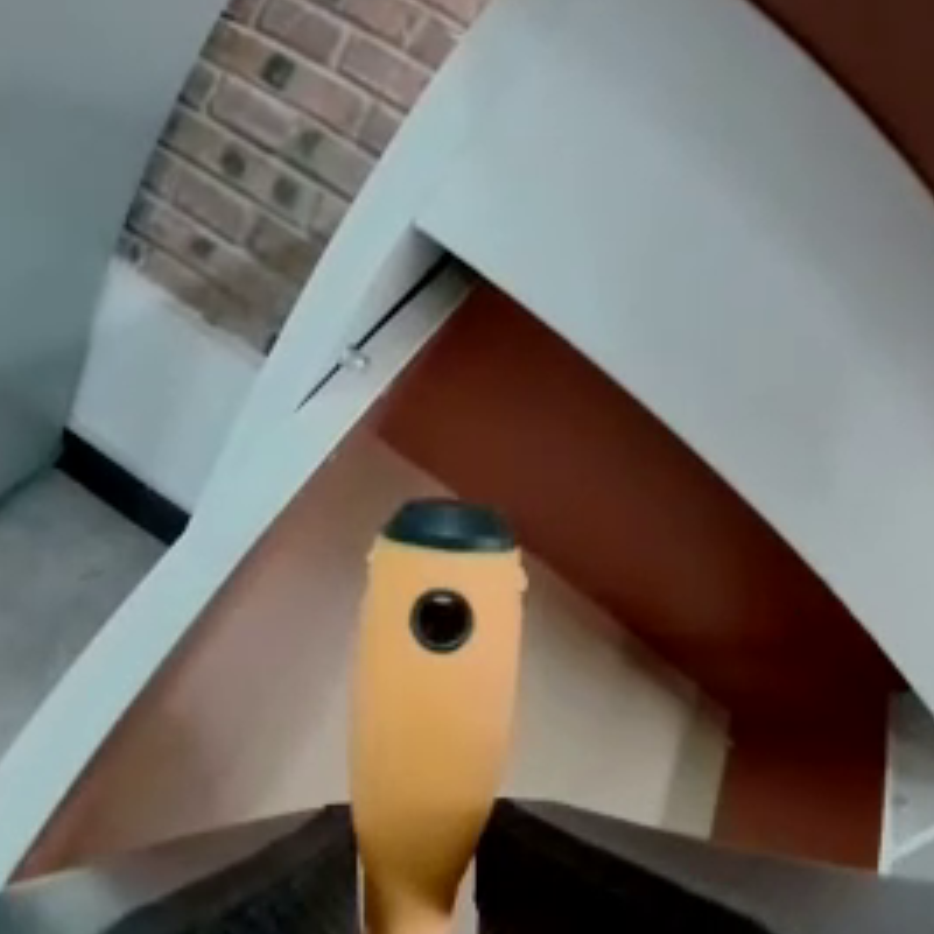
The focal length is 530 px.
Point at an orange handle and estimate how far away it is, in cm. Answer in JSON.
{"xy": [446, 599], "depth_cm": 8.8}
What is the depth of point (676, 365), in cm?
10.4
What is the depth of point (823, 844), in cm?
19.3
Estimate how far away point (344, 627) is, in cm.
22.0
